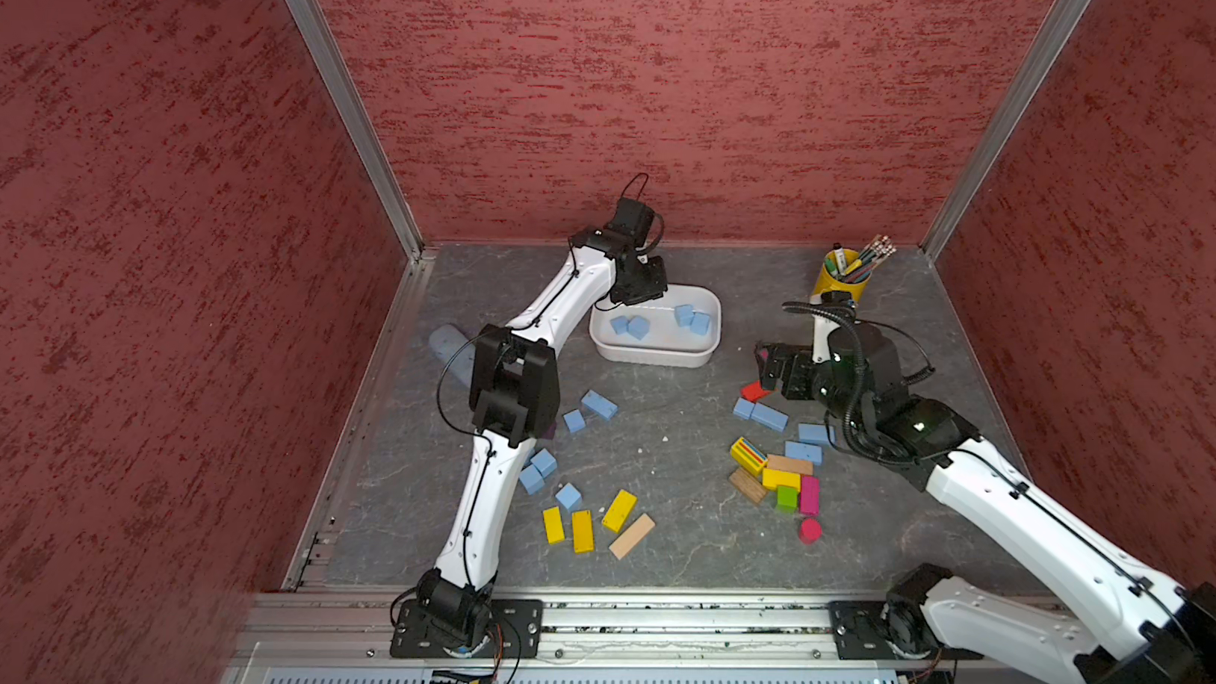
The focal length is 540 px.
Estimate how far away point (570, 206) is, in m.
1.168
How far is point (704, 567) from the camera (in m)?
0.812
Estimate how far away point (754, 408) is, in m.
0.963
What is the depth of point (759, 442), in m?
0.937
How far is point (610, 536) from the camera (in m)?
0.837
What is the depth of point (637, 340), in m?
1.069
